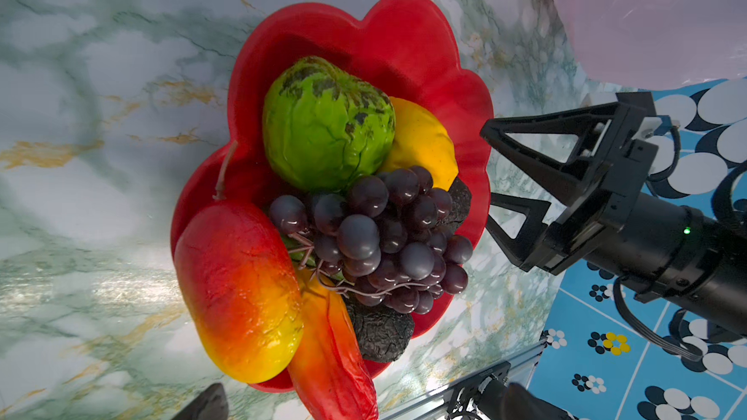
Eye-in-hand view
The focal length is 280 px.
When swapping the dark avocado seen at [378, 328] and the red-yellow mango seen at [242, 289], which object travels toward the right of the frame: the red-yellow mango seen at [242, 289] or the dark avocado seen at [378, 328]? the red-yellow mango
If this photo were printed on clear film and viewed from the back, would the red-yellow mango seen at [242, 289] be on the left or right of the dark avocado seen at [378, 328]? right
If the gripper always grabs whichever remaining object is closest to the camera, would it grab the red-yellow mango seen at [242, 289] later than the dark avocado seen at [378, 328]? no
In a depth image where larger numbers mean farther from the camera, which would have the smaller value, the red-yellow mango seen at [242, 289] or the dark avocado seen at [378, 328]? the red-yellow mango
